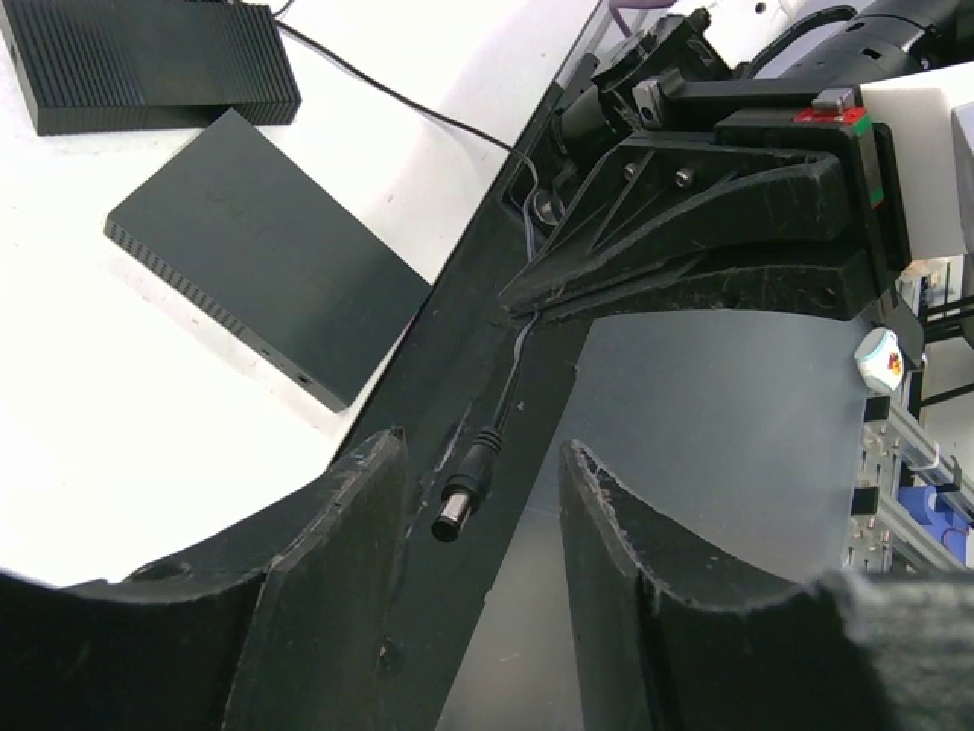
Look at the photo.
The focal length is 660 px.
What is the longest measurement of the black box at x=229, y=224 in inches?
6.1 inches
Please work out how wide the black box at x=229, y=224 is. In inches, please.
4.0 inches
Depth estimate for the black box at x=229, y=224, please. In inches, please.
14.2 inches
